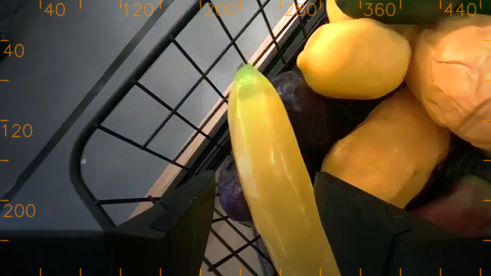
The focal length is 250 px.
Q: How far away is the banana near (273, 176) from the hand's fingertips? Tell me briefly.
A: Around 16 mm, I'd say.
